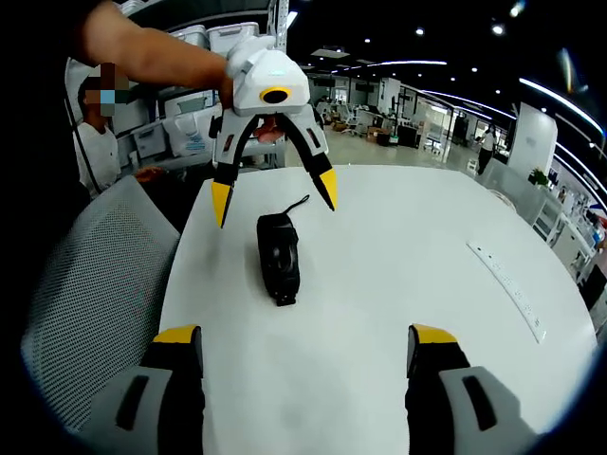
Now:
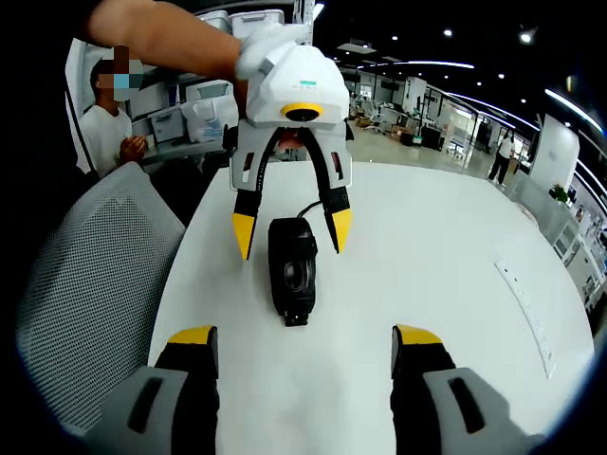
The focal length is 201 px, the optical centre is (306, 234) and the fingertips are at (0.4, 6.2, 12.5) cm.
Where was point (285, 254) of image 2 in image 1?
[271, 240]
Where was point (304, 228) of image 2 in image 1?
[286, 221]
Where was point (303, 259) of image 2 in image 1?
[286, 244]
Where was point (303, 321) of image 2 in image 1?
[291, 300]
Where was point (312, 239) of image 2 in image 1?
[293, 229]
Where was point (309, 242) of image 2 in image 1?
[291, 231]
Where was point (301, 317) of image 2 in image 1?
[290, 296]
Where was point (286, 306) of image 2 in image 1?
[277, 288]
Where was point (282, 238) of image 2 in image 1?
[267, 229]
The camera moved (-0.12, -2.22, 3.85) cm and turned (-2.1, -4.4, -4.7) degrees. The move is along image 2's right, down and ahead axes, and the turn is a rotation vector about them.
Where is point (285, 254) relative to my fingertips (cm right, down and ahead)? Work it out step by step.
In image 1: (271, 240)
Lens distortion: small
Corrected for the turn = (271, 240) rotated by (2.1, 4.4, 4.7) degrees = (287, 230)
Disparity in y = 230 - 254 = -24 px
Pixels from centre = 230 - 234 = -4 px
Depth = (focal length · move down - pixels from centre · move ahead) / disparity = (201 · (-2.22) - (-4) · 3.85) / (-24) = (-446.22 - (-15.4)) / (-24) = -430.82 / (-24) = 18.0 cm
Right of the camera = (x - centre x) · depth / focal length = (285 - 306) · 18.0 / 201 = -1.9 cm
Down from the camera = (y - centre y) · depth / focal length = (254 - 234) · 18.0 / 201 = 1.8 cm
From the fingertips = (right, down, depth) - fingertips = (-1.9, 1.8, 18.0) - (0.4, 6.2, 12.5) = (-2.3, -4.4, 5.5) cm
If I closed now, would that point be between the fingertips? no
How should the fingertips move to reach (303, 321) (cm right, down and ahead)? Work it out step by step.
In image 1: (291, 300)
Lens distortion: too large to triangulate
Estimated depth ≈ 19.6 cm
Right of the camera ≈ -0.4 cm
Down from the camera ≈ 9.1 cm
From the fingertips = (right, down, depth) - fingertips = (-0.4, 9.1, 19.6) - (0.4, 6.2, 12.5) = (-0.8, 2.9, 7.1) cm
If I closed now, would that point be between the fingertips? no
